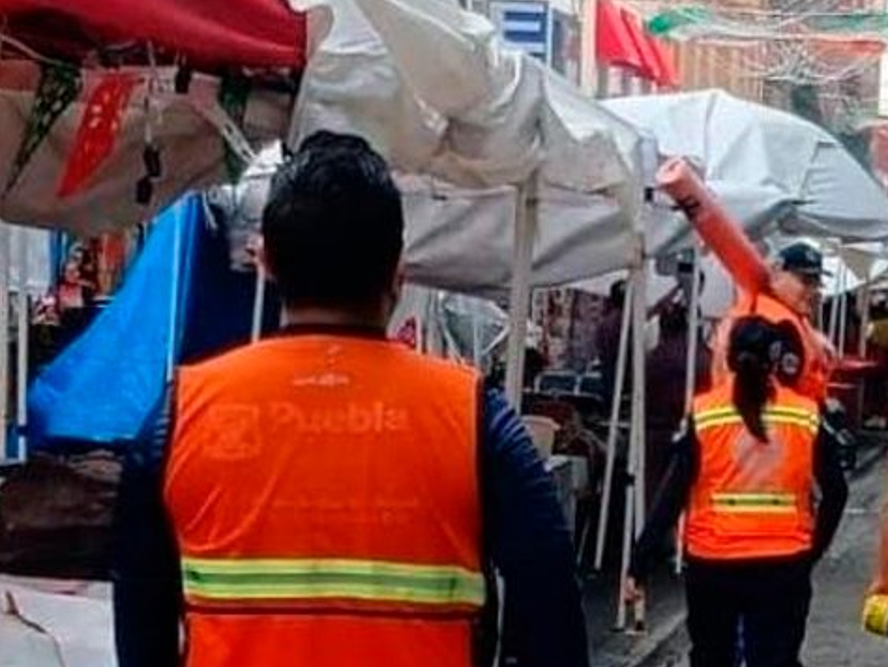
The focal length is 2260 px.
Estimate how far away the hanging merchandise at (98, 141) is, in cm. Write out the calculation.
Endpoints: (119, 71), (71, 196)
Physical span ≈ 41.1 cm
Span in the image = √((119 - 71)² + (196 - 71)²) = 134 px
Distance from the camera = focal length · physical span / span in the image = 2260 · 41.1 / 134 = 693.2 cm
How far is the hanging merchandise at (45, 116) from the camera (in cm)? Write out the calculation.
Endpoints: (46, 63), (7, 192)
Physical span ≈ 39.6 cm
Span in the image = √((46 - 7)² + (192 - 63)²) = 135 px
Distance from the camera = focal length · physical span / span in the image = 2260 · 39.6 / 135 = 662.9 cm
